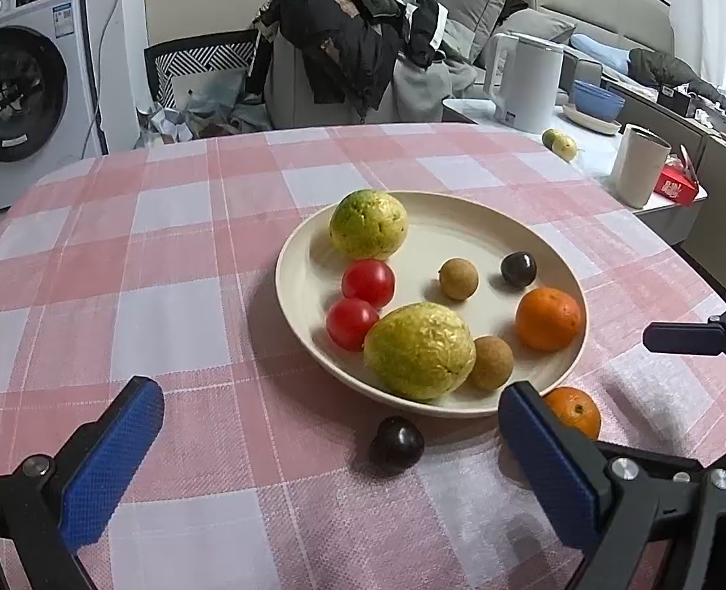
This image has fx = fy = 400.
Prompt: Would you say the spot at pixel (357,102) or the spot at pixel (227,190) is farther from the camera?
Response: The spot at pixel (357,102)

Prompt: Would you say the spot at pixel (218,48) or the spot at pixel (104,43) is farther from the camera?
Response: The spot at pixel (218,48)

Prompt: Would you say the spot at pixel (355,69) or the spot at pixel (217,357) is farther from the camera?
Response: The spot at pixel (355,69)

Prompt: Check: the spot at pixel (231,37) nearer than 830 mm to camera?
Response: Nope

